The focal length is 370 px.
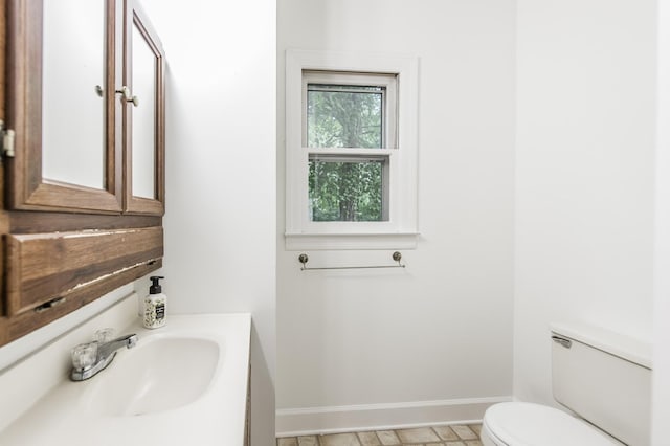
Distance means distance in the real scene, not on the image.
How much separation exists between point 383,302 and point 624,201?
1.19 meters

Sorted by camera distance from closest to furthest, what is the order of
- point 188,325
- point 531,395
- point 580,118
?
1. point 188,325
2. point 580,118
3. point 531,395

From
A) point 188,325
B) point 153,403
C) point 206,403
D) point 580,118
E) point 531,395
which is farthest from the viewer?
point 531,395

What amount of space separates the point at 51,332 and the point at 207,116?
86 centimetres

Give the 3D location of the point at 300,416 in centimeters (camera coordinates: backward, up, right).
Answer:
(-199, -104, -18)

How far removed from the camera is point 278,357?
6.52ft

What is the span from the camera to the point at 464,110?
212 cm

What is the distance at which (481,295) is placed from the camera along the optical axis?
216cm

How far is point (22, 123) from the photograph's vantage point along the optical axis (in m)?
0.51

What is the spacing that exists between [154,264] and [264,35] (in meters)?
0.93

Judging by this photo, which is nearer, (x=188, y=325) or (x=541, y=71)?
(x=188, y=325)

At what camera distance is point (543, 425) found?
1.38 meters

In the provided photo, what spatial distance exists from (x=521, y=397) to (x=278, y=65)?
2282mm

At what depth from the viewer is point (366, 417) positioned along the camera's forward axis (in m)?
2.05

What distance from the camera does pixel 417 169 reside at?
208cm

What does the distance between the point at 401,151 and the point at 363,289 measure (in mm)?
798

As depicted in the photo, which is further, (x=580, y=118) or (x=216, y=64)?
(x=580, y=118)

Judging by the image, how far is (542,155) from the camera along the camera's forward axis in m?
1.95

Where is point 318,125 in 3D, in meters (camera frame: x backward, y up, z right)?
(-2.09, 0.55, -0.09)

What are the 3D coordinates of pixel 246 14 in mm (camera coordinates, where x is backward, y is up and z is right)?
(-1400, 787, -334)

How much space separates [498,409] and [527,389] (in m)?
0.74

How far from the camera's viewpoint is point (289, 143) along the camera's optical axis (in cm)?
197
